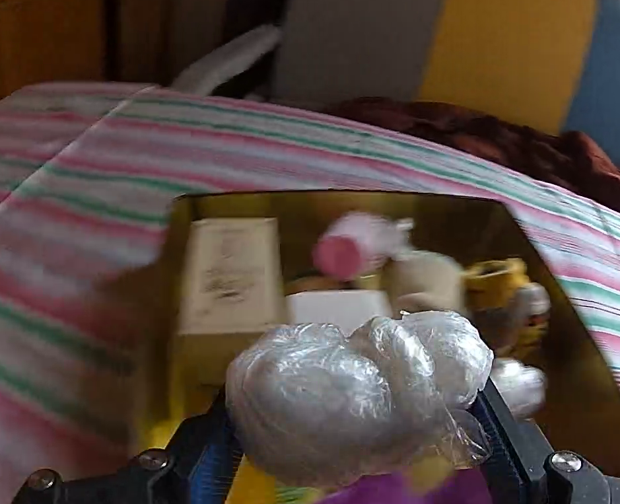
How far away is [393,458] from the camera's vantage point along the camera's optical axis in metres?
0.086

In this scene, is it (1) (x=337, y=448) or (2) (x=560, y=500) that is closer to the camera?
(2) (x=560, y=500)

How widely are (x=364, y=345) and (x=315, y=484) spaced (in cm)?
3.7

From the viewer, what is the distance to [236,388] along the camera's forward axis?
0.092 metres

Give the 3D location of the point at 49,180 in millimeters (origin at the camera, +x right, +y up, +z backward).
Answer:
(-284, 80, -370)

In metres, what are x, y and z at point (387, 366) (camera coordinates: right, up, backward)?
(0.018, -0.027, -0.091)

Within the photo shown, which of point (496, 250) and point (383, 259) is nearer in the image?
point (383, 259)

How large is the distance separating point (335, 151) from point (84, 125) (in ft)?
1.094

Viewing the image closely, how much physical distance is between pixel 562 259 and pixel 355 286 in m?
0.246

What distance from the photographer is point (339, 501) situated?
16.3 centimetres

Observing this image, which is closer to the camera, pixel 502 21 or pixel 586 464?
pixel 586 464

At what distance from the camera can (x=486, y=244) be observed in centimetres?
34.2

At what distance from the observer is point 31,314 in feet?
0.830

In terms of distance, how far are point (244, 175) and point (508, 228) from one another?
0.255 meters

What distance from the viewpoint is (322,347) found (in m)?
0.098

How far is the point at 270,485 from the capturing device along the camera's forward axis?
0.561ft

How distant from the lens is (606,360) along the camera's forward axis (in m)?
0.205

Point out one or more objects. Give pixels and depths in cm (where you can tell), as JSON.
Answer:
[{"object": "cream carton", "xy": [228, 287], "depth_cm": 22.6}, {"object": "crumpled clear plastic bag", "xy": [354, 392]}, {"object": "striped bedspread", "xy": [30, 220], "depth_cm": 32.3}, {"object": "pink-capped bottle", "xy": [341, 253], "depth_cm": 26.8}, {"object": "gold tray", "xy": [578, 333], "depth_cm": 23.2}]
